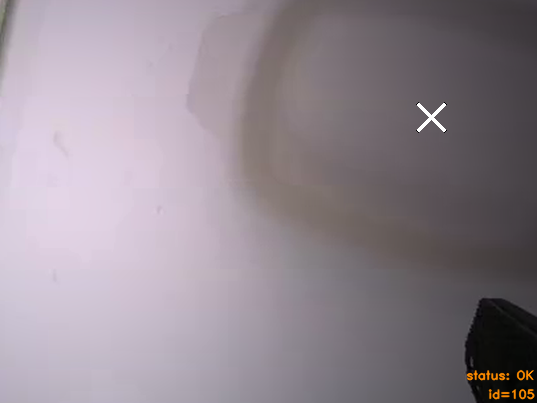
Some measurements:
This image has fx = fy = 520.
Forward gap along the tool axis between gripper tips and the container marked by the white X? About 7.4 in
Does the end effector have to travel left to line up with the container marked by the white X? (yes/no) No
